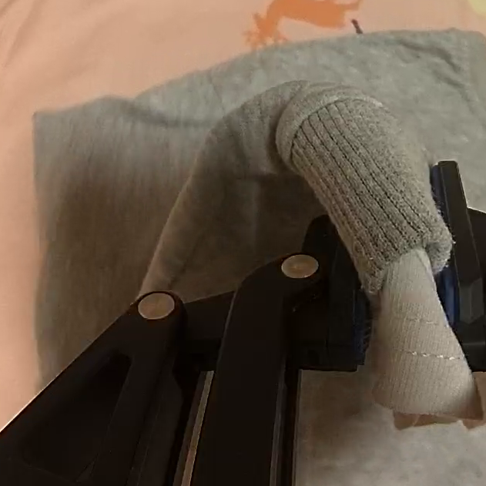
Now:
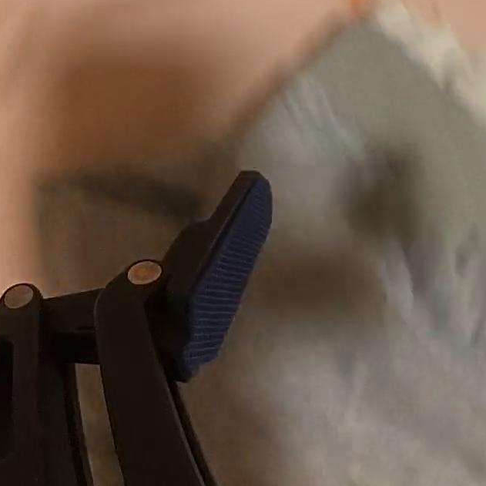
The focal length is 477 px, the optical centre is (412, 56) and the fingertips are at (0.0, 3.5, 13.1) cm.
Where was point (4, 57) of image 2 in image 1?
[15, 30]
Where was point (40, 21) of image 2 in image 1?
[43, 4]
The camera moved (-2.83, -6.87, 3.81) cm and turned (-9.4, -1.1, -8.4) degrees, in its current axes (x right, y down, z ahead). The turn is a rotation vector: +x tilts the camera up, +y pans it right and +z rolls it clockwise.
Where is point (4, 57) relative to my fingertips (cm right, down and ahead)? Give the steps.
Same point in image 1: (15, 30)
Lens distortion: too large to triangulate
Depth by eye: about 12.9 cm
Right of the camera: about -15.2 cm
Down from the camera: about 0.0 cm
Offset = (right, down, depth) - fingertips = (-15.2, 0.0, 12.9) - (0.0, 3.5, 13.1) = (-15.2, -3.5, -0.2) cm
If I closed now, would that point be between the fingertips? no
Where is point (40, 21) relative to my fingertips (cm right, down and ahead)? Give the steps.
Same point in image 1: (43, 4)
Lens distortion: too large to triangulate
Depth by eye: about 14.0 cm
Right of the camera: about -14.1 cm
Down from the camera: about -1.3 cm
Offset = (right, down, depth) - fingertips = (-14.1, -1.3, 14.0) - (0.0, 3.5, 13.1) = (-14.1, -4.8, 0.9) cm
If I closed now, would that point be between the fingertips? no
